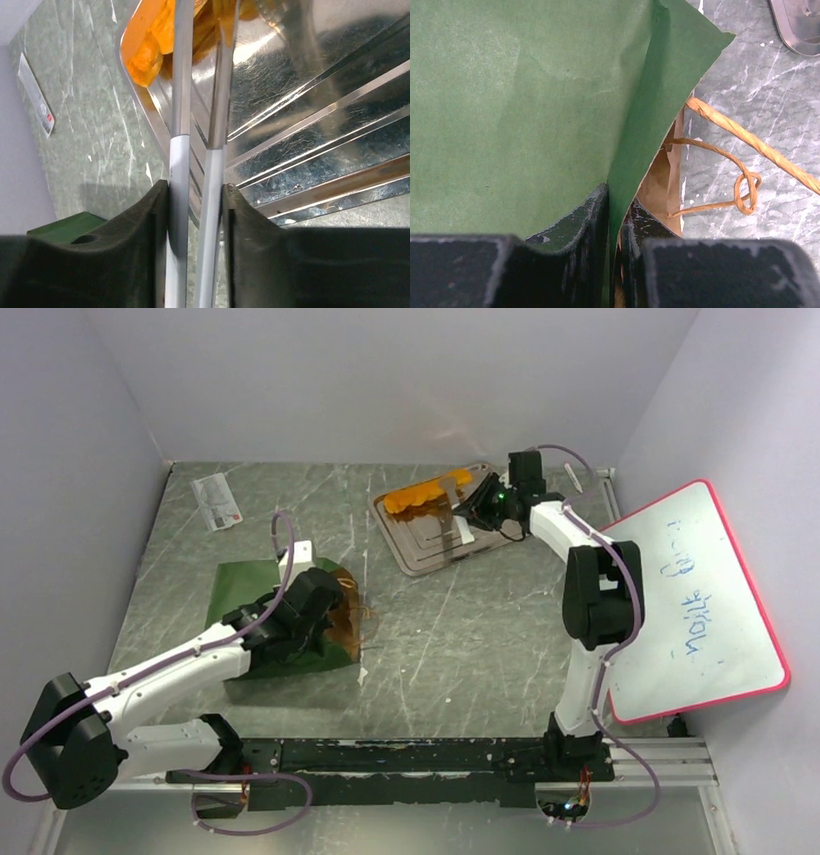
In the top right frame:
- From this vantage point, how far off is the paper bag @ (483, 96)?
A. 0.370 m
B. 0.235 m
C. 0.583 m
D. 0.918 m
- B
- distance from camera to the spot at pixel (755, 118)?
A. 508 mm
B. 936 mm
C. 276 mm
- C
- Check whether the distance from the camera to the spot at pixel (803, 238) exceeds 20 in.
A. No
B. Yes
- A
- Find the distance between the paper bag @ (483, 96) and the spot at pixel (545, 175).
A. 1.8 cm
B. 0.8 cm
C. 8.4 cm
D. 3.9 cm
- C
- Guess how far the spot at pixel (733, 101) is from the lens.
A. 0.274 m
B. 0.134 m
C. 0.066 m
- A
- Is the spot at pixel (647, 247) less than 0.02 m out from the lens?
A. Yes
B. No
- B
